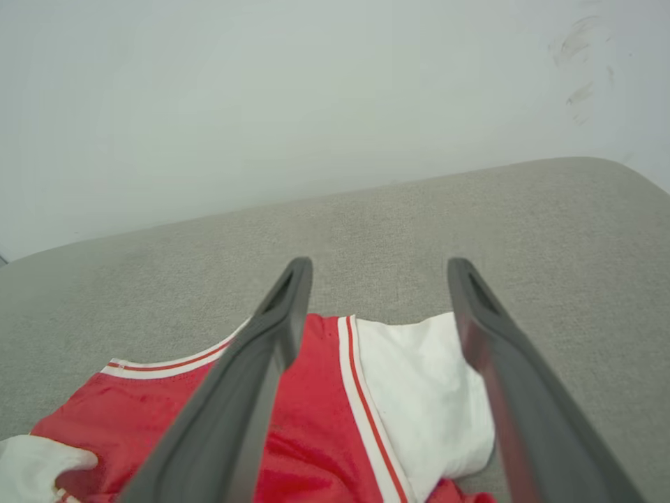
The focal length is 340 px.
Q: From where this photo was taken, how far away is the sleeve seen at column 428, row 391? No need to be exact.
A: around 24 cm
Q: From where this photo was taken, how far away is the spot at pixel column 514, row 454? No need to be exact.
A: around 6 cm
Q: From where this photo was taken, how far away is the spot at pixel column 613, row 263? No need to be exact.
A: around 28 cm
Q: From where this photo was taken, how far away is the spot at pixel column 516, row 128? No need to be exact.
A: around 59 cm
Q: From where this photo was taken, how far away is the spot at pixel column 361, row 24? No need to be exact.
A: around 52 cm
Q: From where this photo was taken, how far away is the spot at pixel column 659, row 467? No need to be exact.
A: around 17 cm
